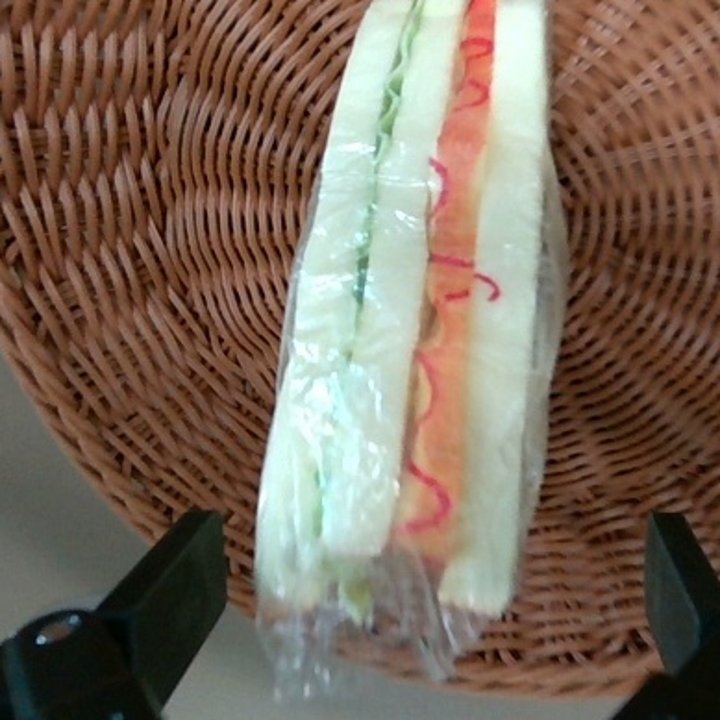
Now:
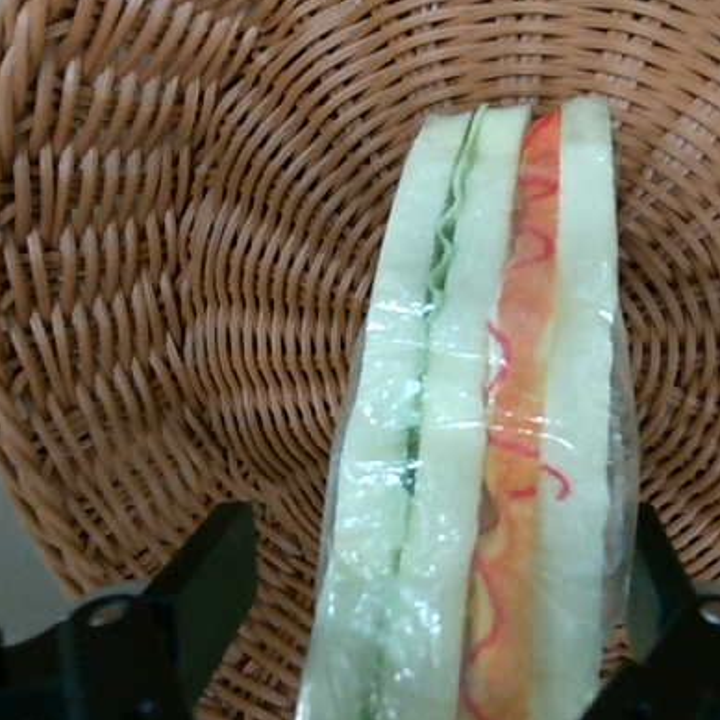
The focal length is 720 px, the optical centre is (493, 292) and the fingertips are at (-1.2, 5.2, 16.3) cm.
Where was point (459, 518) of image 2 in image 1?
[402, 315]
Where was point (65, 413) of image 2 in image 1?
[56, 284]
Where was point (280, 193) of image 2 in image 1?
[248, 75]
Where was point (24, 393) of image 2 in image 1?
[17, 262]
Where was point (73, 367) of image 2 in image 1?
[61, 242]
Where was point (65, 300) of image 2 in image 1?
[52, 177]
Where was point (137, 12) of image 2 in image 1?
out of view
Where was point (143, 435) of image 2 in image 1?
[129, 310]
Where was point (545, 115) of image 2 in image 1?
out of view
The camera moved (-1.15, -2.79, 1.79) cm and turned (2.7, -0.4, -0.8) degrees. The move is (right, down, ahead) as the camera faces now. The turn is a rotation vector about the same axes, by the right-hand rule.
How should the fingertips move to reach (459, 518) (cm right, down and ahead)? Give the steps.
Match in image 1: (402, 315)
Lens distortion: small
With the camera's turn undone = (402, 315) rotated by (-2.7, 0.4, 0.8) degrees = (406, 348)
Disparity in y = 348 - 518 = -170 px
Pixels from centre = 348 - 292 = 56 px
Depth = (focal length · move down - pixels from centre · move ahead) / disparity = (720 · (-2.79) - 56 · 1.79) / (-170) = (-2008.8 - 100.24) / (-170) = -2109.04 / (-170) = 12.4 cm
Right of the camera = (x - centre x) · depth / focal length = (459 - 493) · 12.4 / 720 = -0.6 cm
Down from the camera = (y - centre y) · depth / focal length = (518 - 292) · 12.4 / 720 = 3.9 cm
Offset = (right, down, depth) - fingertips = (-0.6, 3.9, 12.4) - (-1.2, 5.2, 16.3) = (0.6, -1.3, -3.9) cm
Is that point where the fingertips would close? no
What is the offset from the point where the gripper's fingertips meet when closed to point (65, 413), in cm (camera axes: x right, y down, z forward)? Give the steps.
Match in image 1: (56, 284)
Lens distortion: small
With the camera's turn undone = (56, 284) rotated by (-2.7, 0.4, 0.8) degrees = (63, 312)
Disparity in y = 312 - 413 = -101 px
Pixels from centre = 312 - 292 = 20 px
Depth = (focal length · move down - pixels from centre · move ahead) / disparity = (720 · (-2.79) - 20 · 1.79) / (-101) = (-2008.8 - 35.8) / (-101) = -2044.6 / (-101) = 20.2 cm
Right of the camera = (x - centre x) · depth / focal length = (65 - 493) · 20.2 / 720 = -12.0 cm
Down from the camera = (y - centre y) · depth / focal length = (413 - 292) · 20.2 / 720 = 3.4 cm
Offset = (right, down, depth) - fingertips = (-12.0, 3.4, 20.2) - (-1.2, 5.2, 16.3) = (-10.8, -1.8, 3.9) cm
Is that point where the fingertips would close? no
